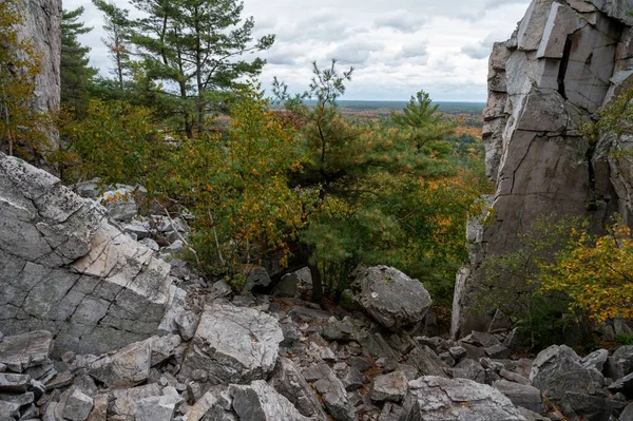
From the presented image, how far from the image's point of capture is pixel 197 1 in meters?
19.4

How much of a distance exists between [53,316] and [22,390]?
1553 mm

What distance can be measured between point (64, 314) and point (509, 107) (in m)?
16.7

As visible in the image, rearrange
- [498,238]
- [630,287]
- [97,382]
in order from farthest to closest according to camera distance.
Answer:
[498,238] > [630,287] > [97,382]

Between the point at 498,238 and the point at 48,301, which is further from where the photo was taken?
the point at 498,238

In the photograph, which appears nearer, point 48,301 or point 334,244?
point 48,301

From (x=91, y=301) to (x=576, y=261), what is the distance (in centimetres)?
981

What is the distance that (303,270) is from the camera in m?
17.1

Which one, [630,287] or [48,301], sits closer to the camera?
[48,301]

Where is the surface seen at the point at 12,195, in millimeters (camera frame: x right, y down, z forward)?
(-4749, -230, 6605)

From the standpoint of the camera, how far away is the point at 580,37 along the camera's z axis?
49.1ft

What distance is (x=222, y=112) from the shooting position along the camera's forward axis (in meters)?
21.3

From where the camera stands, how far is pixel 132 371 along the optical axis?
6379 millimetres

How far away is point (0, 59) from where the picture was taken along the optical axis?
13.6m

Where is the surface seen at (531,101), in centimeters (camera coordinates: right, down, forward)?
(784, -397, 1546)

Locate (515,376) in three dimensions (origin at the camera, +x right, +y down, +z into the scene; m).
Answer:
(4.92, 4.10, 10.47)

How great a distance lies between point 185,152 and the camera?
32.0 ft

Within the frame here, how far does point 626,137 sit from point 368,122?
27.5 ft

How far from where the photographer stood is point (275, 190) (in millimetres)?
9586

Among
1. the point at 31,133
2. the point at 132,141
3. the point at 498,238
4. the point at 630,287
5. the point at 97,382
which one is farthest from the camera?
the point at 498,238

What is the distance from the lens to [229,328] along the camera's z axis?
305 inches

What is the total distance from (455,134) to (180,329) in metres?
22.2

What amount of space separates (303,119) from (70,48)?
1031 inches
